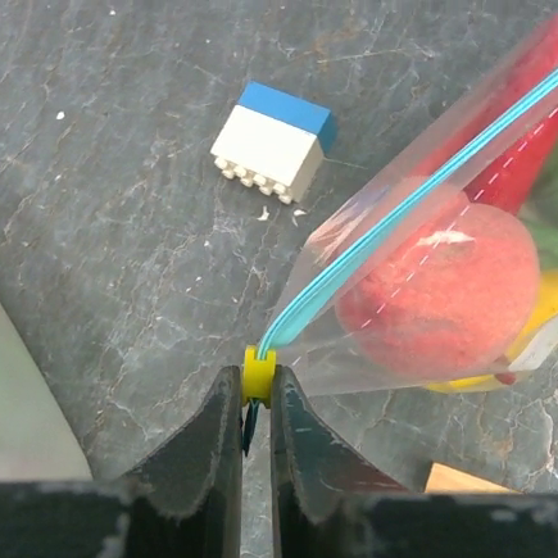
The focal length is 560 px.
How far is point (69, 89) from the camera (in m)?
0.460
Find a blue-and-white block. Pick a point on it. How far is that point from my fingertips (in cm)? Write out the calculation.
Where the fingertips would meet: at (256, 378), depth ≈ 14.9 cm
Blue-and-white block: at (280, 131), depth ≈ 36.8 cm
Ahead = object depth − fingertip depth = 36.8 − 14.9 = 21.9 cm
Right of the fingertips ≈ 1.3 cm
Down from the fingertips ≈ -13.7 cm
Distance = √(ahead² + right² + down²) = √(21.9² + 1.3² + (-13.7)²) = 25.9 cm
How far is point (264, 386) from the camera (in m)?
0.132
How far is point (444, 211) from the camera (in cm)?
16.9
